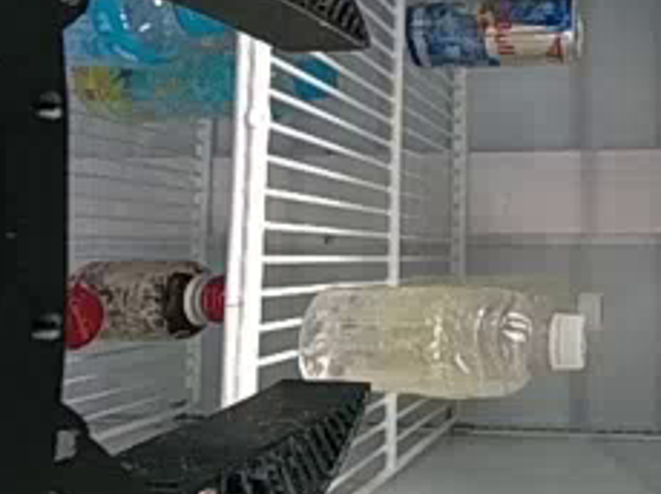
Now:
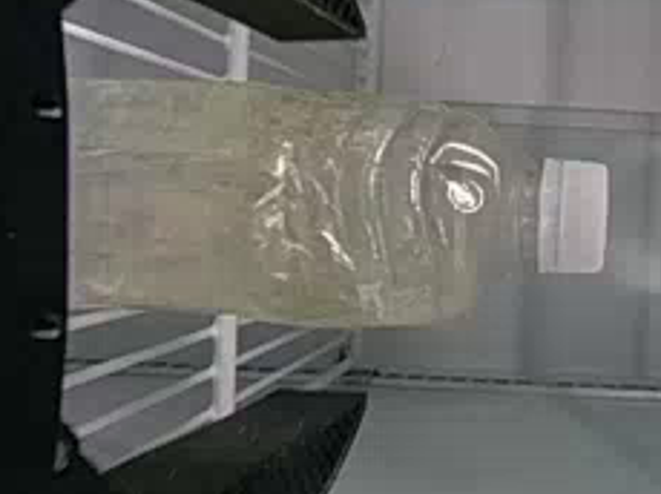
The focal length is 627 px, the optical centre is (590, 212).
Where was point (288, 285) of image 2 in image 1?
[442, 382]
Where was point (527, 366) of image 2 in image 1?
[577, 419]
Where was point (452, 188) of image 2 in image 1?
[510, 335]
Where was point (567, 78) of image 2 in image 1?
[595, 213]
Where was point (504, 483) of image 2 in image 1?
[553, 491]
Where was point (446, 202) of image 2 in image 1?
[508, 341]
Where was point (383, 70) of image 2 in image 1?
[470, 214]
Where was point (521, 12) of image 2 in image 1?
[561, 169]
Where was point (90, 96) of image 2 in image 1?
[354, 297]
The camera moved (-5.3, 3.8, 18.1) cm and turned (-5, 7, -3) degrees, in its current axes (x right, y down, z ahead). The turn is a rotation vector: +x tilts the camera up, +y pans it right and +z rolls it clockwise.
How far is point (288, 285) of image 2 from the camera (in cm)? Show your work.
Same point in image 1: (442, 382)
Lens distortion: small
Without the rotation = (442, 382) rotated by (5, -7, 3) degrees = (354, 320)
Parallax in x = 354 − 288 = 66 px
Pixels from centre = 354 − 590 = -236 px
Depth = (focal length × move right − pixels from centre × move ahead) / parallax = (627 × (-5.3) − (-236) × 18.1) / 66 = (-3323.1 − (-4271.6)) / 66 = 948.5 / 66 = 14.4 cm
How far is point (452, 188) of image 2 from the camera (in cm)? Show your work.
Same point in image 1: (510, 335)
Lens distortion: small
Without the rotation = (510, 335) rotated by (5, -7, 3) degrees = (427, 275)
Parallax in y = 275 − 188 = 87 px
Pixels from centre = 275 − 212 = 63 px
Depth = (focal length × move down − pixels from centre × move ahead) / parallax = (627 × 3.8 − 63 × 18.1) / 87 = (2382.6 − 1140.3) / 87 = 1242.3 / 87 = 14.3 cm
